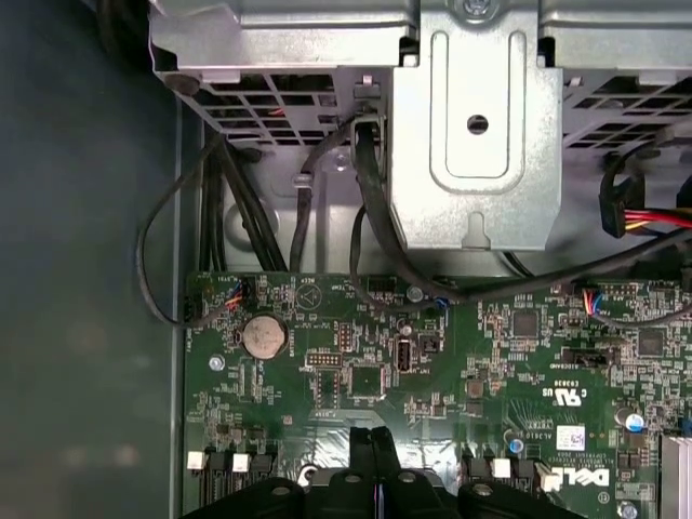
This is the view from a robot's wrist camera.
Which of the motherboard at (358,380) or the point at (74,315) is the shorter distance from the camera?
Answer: the point at (74,315)
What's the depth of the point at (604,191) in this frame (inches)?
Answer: 6 in
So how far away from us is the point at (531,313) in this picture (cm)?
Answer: 20 cm
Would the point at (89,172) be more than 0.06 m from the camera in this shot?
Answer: yes
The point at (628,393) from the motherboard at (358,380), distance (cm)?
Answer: 13 cm
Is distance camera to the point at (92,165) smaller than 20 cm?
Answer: yes
